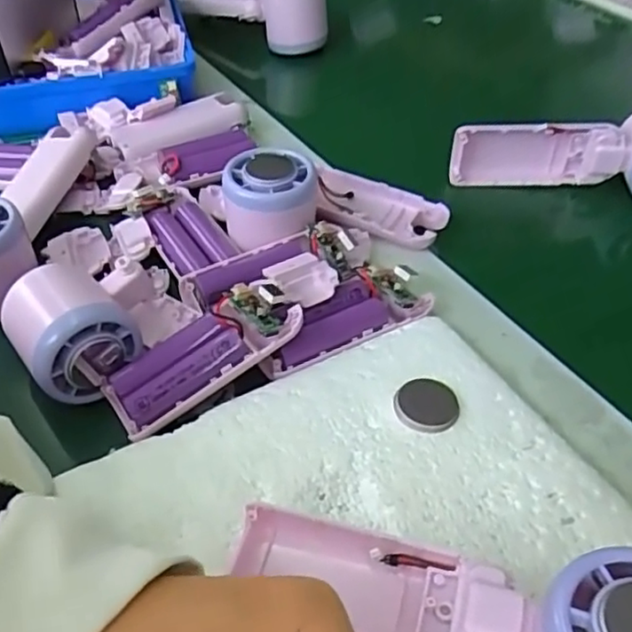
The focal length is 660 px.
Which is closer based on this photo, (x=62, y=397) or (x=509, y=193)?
(x=62, y=397)

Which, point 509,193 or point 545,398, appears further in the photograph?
point 509,193

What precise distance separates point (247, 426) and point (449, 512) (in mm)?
100

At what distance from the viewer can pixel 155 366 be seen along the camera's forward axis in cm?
32.3

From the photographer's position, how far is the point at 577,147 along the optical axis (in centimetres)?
46.5

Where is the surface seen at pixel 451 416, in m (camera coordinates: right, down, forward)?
(0.064, 0.049, 0.318)

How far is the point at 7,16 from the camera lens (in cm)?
59.8

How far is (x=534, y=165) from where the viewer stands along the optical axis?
18.82 inches

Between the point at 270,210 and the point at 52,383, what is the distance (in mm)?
157

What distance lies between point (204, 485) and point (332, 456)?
6.0 centimetres

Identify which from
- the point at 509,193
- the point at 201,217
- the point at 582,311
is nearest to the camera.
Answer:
the point at 201,217

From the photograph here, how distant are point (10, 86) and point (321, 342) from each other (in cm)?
33.0

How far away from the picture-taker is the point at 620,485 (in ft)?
1.024

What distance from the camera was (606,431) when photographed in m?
0.330

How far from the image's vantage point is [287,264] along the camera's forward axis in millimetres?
375

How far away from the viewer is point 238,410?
31.9 centimetres

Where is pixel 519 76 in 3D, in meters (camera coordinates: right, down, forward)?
(0.255, -0.300, 0.884)

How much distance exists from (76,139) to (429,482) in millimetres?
327

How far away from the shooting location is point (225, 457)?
29.9 cm

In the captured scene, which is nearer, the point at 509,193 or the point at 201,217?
the point at 201,217

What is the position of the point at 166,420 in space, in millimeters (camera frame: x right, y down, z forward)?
(-73, 51, 310)

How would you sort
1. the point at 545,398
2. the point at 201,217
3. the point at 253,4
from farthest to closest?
the point at 253,4, the point at 201,217, the point at 545,398

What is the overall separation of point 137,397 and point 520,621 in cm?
19.0
